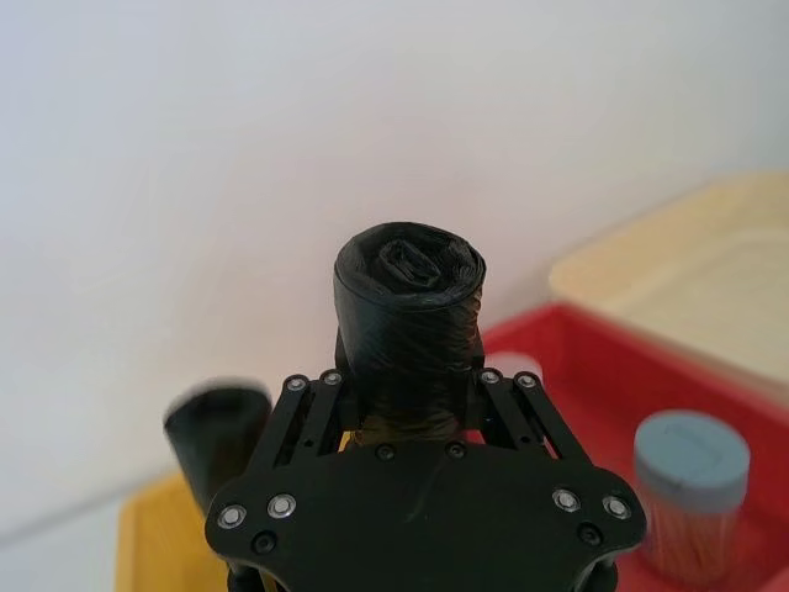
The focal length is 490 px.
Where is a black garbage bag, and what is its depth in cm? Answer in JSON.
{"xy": [409, 278], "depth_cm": 14.0}
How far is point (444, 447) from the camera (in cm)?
11.9
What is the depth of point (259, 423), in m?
0.212
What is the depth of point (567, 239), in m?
0.494
